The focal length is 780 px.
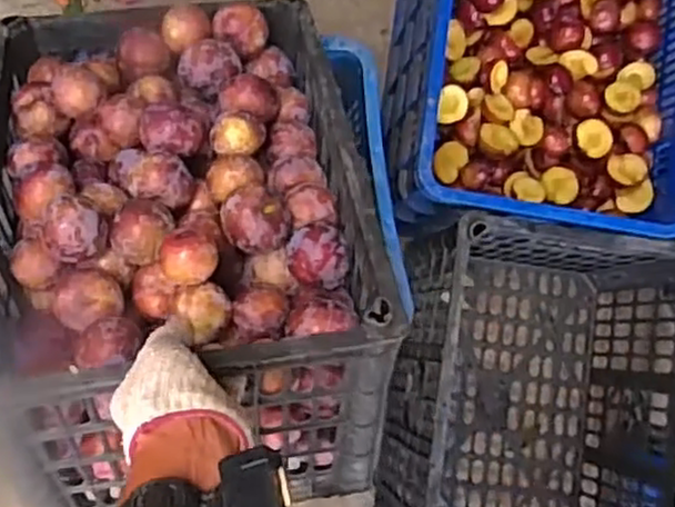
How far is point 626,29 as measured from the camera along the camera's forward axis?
117.5 cm

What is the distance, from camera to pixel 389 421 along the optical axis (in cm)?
122.7

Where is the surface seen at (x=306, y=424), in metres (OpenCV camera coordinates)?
(-0.029, 0.154, 0.696)

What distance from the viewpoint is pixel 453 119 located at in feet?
3.493

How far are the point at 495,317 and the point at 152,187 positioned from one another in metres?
0.735

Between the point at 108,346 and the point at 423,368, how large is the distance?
1.829 ft

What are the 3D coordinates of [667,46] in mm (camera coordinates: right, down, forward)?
(466, -293, 1132)

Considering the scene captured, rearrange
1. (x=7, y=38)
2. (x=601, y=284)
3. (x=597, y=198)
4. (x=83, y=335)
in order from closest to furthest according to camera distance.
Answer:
(x=83, y=335) < (x=7, y=38) < (x=597, y=198) < (x=601, y=284)

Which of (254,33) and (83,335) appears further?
(254,33)

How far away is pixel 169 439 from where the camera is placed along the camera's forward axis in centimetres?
46.5

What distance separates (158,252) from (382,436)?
64.8cm

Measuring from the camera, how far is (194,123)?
0.762 meters

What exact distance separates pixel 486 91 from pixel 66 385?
741mm

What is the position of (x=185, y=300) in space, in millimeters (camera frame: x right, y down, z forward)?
(-136, 43, 685)

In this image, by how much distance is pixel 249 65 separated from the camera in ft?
2.930

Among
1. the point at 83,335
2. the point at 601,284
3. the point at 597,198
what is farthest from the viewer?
the point at 601,284

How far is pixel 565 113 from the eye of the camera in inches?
44.91

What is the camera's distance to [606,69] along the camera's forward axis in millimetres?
1134

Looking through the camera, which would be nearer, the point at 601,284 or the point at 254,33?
the point at 254,33

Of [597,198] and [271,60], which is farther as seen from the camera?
[597,198]

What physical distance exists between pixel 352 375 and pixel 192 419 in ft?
0.661

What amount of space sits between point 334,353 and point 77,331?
23.3 centimetres

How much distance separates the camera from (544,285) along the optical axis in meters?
1.314
